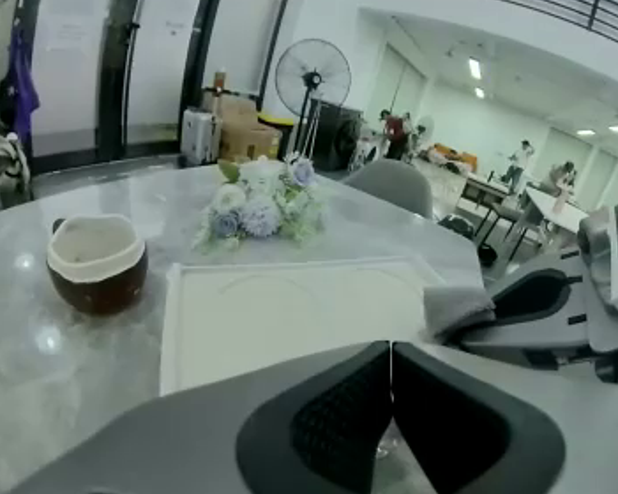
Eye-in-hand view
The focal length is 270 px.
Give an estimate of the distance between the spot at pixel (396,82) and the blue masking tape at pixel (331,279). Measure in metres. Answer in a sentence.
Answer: I can't find the blue masking tape in this picture.
Point to a flat white box, then give the depth in metres.
Answer: (297,314), 0.2 m
Depth of the spot at pixel (613,78) from the viewer? Measure in metres. Answer in a sentence.
Answer: Seen from the camera, the spot at pixel (613,78) lies at a depth of 1.4 m.
